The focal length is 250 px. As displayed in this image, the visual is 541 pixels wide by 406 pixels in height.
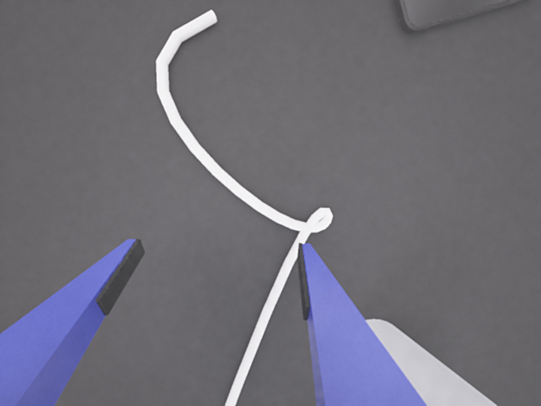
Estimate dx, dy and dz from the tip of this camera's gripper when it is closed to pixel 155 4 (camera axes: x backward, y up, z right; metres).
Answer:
(-0.060, 0.145, -0.053)

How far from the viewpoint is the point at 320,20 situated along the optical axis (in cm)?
18.8

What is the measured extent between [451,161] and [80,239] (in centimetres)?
29.5

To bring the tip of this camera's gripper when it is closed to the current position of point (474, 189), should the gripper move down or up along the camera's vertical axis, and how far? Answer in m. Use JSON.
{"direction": "up", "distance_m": 0.031}

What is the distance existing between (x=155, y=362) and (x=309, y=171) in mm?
177

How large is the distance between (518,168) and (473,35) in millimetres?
129

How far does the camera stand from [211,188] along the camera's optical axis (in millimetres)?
178

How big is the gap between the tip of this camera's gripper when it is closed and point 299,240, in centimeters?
9.7

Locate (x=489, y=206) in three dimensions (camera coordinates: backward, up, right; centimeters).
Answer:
(-23.7, -0.3, 20.5)

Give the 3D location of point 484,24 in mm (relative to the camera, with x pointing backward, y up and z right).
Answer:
(-222, 156, 187)

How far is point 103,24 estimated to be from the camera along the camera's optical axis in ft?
0.51

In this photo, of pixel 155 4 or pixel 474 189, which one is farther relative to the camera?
pixel 474 189

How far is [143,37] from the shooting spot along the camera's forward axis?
0.532 feet

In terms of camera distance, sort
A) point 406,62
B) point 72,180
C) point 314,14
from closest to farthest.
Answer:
1. point 72,180
2. point 314,14
3. point 406,62

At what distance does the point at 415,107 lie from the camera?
212 mm

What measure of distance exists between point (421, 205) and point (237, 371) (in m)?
0.20

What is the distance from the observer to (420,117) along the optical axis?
0.700ft

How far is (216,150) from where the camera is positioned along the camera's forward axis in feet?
0.58

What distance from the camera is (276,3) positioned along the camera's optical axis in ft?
0.59

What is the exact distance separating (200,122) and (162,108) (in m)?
0.03

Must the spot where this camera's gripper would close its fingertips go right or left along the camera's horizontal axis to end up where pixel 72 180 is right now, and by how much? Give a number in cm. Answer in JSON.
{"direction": "left", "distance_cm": 10.4}

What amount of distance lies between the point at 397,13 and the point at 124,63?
8.13 inches

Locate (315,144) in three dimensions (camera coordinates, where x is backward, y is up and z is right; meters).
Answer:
(-0.194, 0.045, 0.034)

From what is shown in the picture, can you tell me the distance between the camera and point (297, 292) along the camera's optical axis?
199 mm

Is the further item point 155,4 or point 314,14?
point 314,14

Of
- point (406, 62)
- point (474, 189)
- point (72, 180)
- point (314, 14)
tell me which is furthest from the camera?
point (474, 189)
